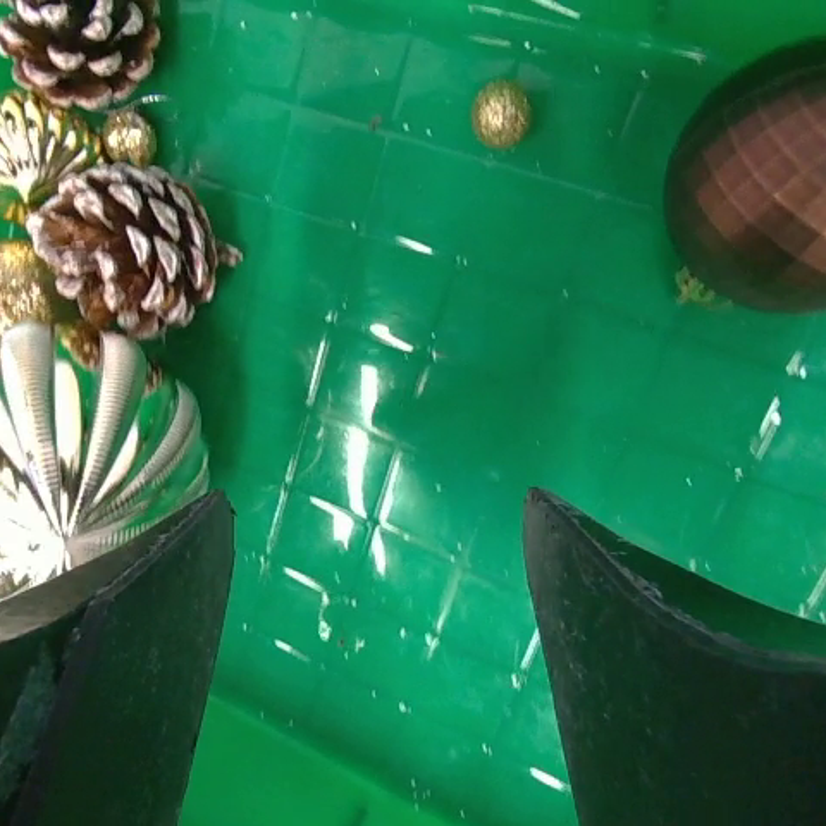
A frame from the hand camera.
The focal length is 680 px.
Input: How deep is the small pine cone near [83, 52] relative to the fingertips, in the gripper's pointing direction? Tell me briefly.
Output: The small pine cone near [83, 52] is 3.5 inches ahead.
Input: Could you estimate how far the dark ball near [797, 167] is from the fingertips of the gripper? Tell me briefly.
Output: About 4.0 inches.
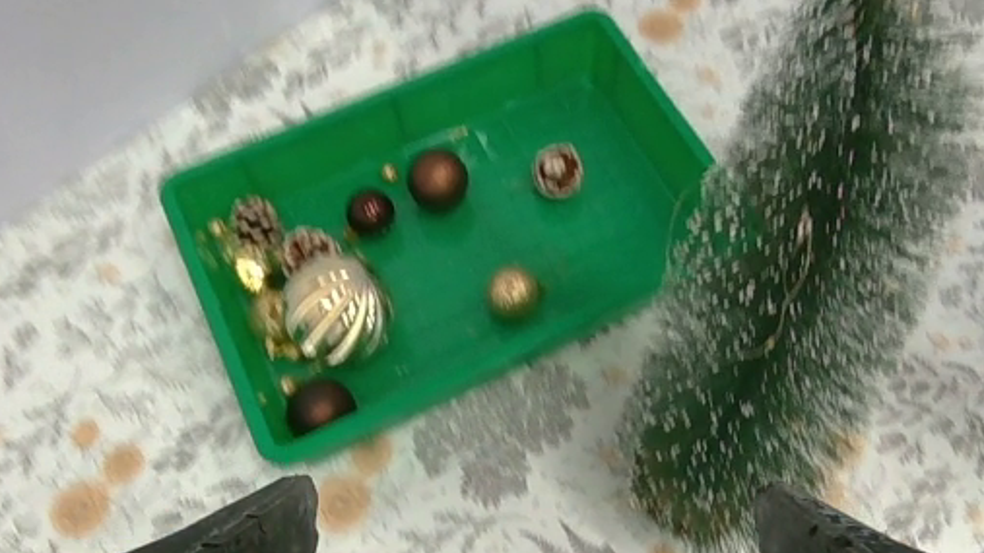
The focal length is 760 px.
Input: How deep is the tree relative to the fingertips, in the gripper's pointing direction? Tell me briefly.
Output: The tree is 5.3 inches ahead.
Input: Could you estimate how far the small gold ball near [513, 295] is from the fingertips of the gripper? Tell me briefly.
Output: About 15.7 inches.
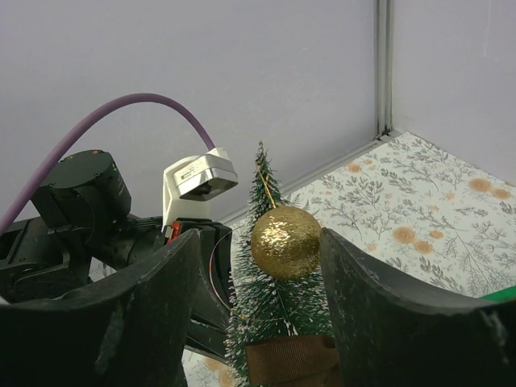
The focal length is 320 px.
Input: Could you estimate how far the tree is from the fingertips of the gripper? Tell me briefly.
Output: About 2.0 inches.
